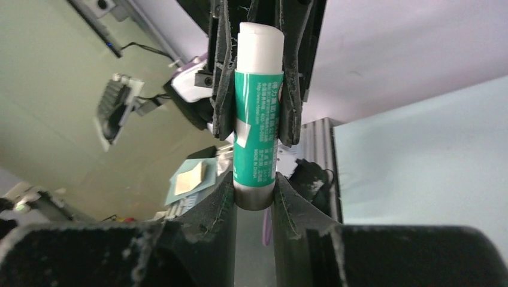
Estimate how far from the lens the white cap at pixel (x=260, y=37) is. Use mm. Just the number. 89
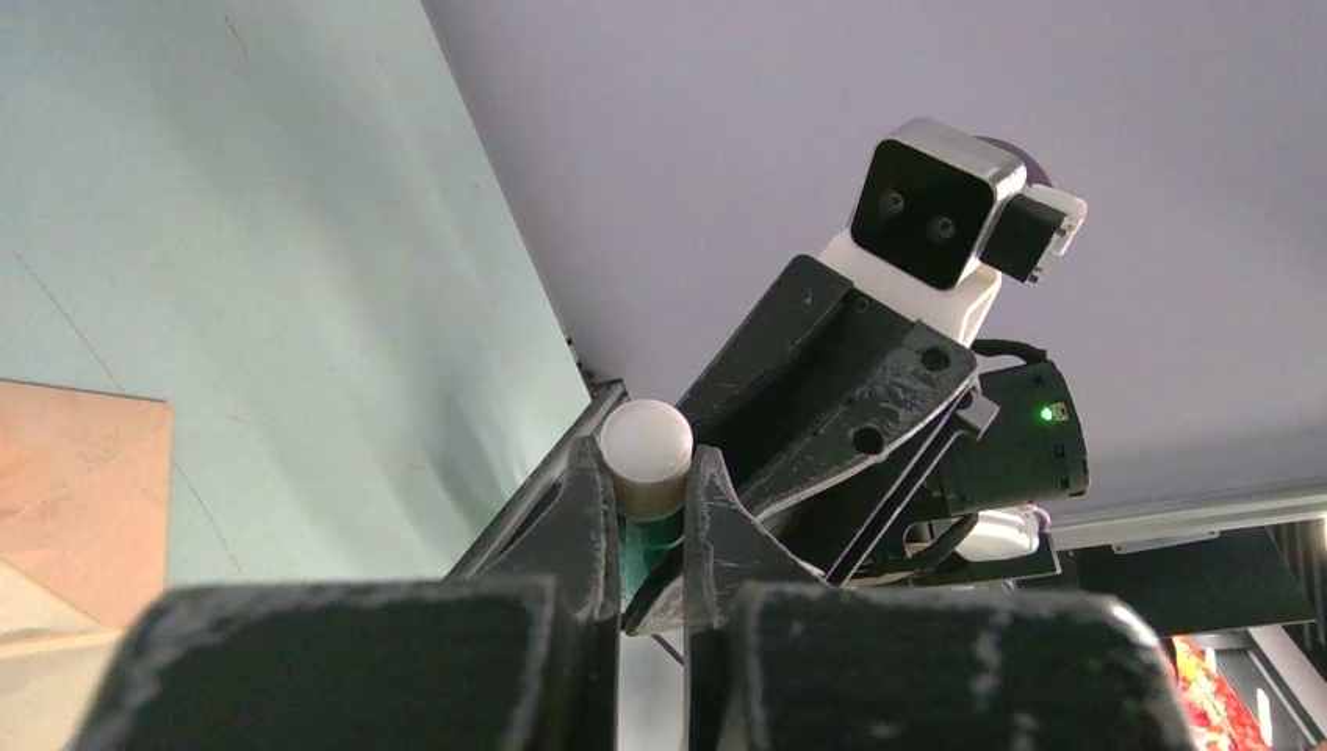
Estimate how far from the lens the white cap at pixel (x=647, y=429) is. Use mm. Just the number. 125
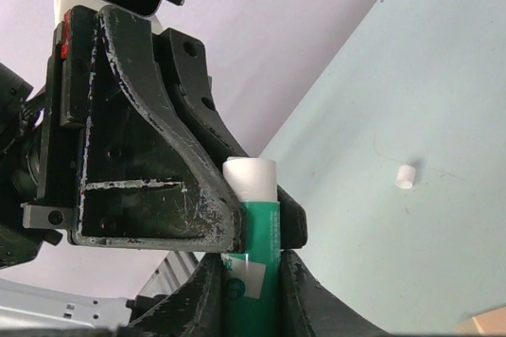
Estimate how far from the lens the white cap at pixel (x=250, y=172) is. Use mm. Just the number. 125
